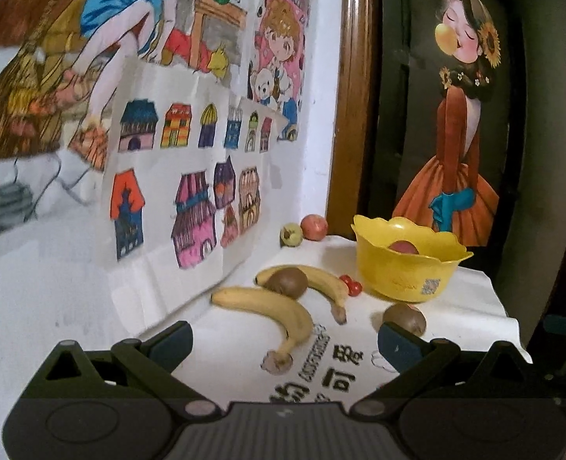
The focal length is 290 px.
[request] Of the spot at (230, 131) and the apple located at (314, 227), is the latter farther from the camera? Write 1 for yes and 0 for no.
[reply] 1
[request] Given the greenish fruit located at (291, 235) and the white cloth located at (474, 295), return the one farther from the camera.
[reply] the greenish fruit
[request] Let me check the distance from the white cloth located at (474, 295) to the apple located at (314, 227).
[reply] 0.395 m
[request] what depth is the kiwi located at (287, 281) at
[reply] 0.410 m
